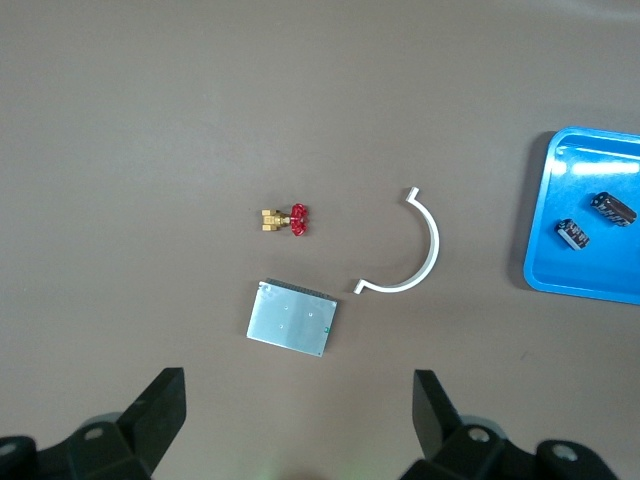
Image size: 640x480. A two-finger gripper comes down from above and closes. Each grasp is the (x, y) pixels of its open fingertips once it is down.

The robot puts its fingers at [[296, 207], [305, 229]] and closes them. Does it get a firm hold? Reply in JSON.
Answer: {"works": false, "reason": "too_narrow"}

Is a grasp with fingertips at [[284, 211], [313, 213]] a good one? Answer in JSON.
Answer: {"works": true}

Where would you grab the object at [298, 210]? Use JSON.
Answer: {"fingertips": [[285, 217], [311, 219]]}

